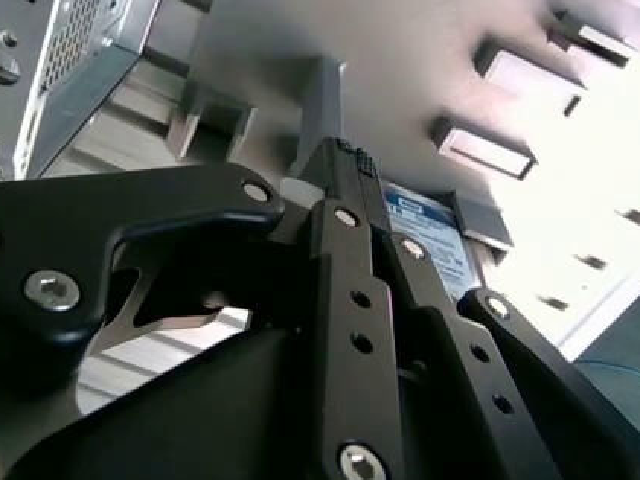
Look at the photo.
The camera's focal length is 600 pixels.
From the camera's point of view, is the spot at (x=502, y=217) more than 80 cm away?
(A) No
(B) Yes
A

From the camera's point of view, is the spot at (x=607, y=448) more than 20 cm away?
(A) No
(B) Yes
A

From the camera's point of view, is the spot at (x=348, y=208) more than 30 cm away?
(A) No
(B) Yes
A

From the camera's point of view, is the spot at (x=427, y=157) more than 30 cm away?
(A) Yes
(B) No
A

From the camera's point of view, is the spot at (x=80, y=14) more than 30 cm away?
(A) No
(B) Yes
A

From the camera's point of view, is the spot at (x=29, y=281) more than 10 cm away?
(A) No
(B) Yes
A

